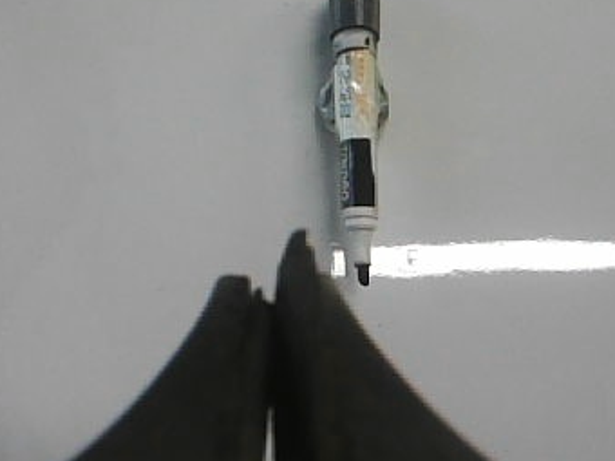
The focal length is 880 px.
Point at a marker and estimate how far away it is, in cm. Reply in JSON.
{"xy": [355, 102], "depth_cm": 35.4}
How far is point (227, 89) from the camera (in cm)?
38.2
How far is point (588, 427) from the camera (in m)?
0.357
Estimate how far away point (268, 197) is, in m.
0.374
